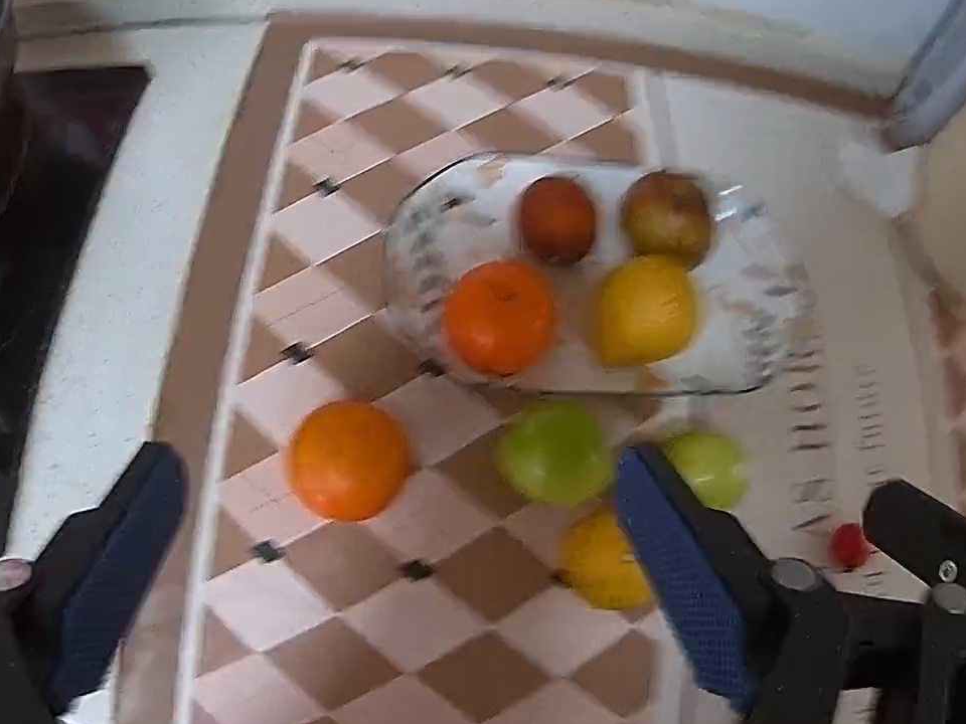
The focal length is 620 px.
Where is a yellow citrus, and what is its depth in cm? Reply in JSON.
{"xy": [645, 311], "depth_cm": 31.1}
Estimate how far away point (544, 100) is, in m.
0.453
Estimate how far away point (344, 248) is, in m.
0.397
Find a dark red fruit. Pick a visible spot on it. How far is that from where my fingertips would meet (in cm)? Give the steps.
Where the fingertips would meet: at (396, 436), depth ~ 13.1 cm
Dark red fruit: at (555, 218), depth ~ 34.2 cm
Forward = object depth - fingertip depth = 34.2 - 13.1 = 21.1 cm
Right of the fingertips ~ 9.1 cm
Down from the fingertips ~ -6.8 cm
Distance = sqrt(forward**2 + right**2 + down**2) = sqrt(21.1**2 + 9.1**2 + (-6.8)**2) = 24.0 cm
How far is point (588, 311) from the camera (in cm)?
36.8
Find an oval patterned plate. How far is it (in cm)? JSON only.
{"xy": [765, 338], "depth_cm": 34.7}
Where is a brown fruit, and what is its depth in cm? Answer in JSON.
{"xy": [667, 215], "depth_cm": 33.6}
